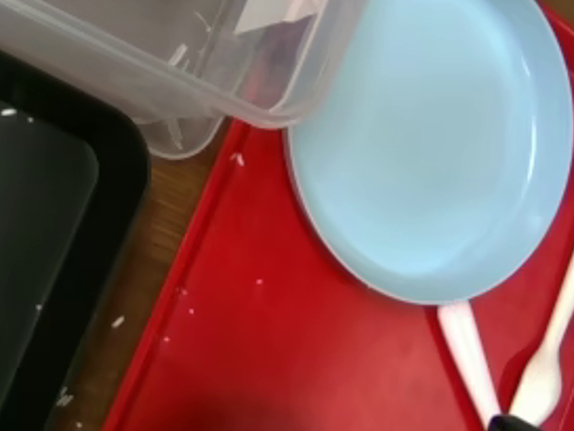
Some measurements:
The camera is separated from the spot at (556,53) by 41.0 cm.
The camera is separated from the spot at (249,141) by 33.5 cm.
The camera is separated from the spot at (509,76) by 41.2 cm.
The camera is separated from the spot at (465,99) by 40.1 cm.
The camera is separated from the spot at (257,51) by 27.4 cm.
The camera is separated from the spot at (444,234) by 39.8 cm.
